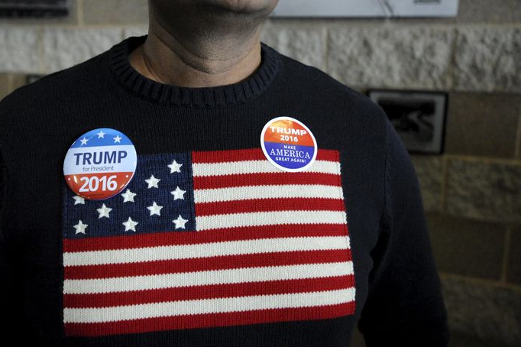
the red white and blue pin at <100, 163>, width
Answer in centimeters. 7.7 cm
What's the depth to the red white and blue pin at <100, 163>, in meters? Somewhere near 0.818 m.
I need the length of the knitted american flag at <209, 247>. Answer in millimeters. Best guess, 285 mm.
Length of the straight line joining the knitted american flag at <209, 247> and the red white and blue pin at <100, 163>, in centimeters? About 13.7 cm, straight-line.
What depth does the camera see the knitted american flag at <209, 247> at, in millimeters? It's about 812 mm away.
